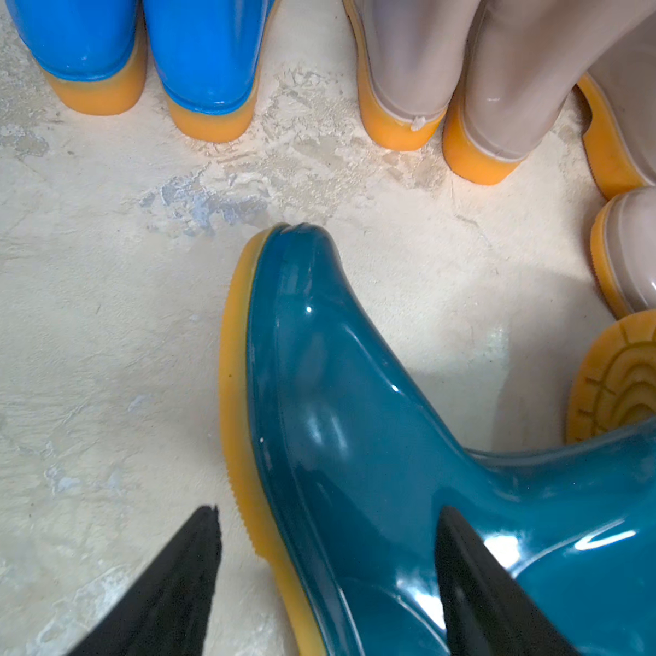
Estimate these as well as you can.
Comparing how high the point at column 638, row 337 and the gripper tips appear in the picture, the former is higher.
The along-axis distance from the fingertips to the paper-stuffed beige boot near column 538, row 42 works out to 176 millimetres.
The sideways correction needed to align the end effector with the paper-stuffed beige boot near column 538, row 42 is 113 millimetres to the right.
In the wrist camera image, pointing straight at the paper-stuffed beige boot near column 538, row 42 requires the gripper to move up.
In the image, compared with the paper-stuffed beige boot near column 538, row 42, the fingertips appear lower.
